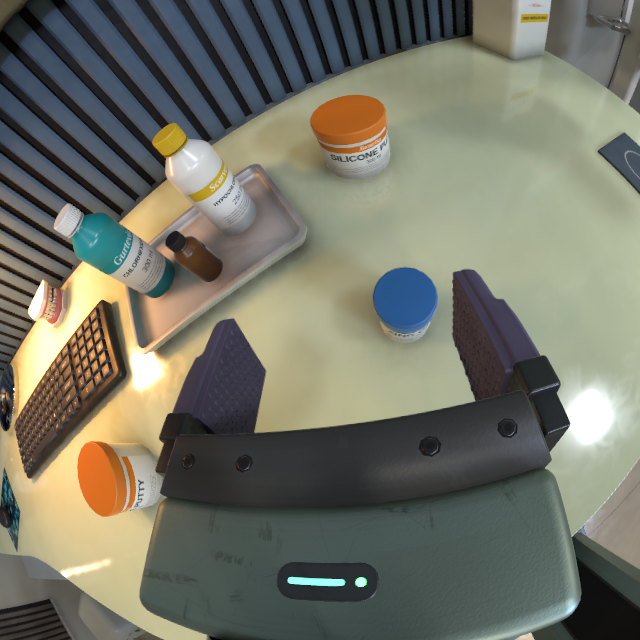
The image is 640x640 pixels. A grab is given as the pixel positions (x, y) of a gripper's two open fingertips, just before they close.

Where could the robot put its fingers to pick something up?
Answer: [[362, 310], [447, 311]]

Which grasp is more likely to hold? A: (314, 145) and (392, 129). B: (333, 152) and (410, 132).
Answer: A

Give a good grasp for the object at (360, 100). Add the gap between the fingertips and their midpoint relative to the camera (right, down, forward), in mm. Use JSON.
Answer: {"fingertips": [[314, 143], [391, 127]], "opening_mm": 90, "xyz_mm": [37, -211, 292]}

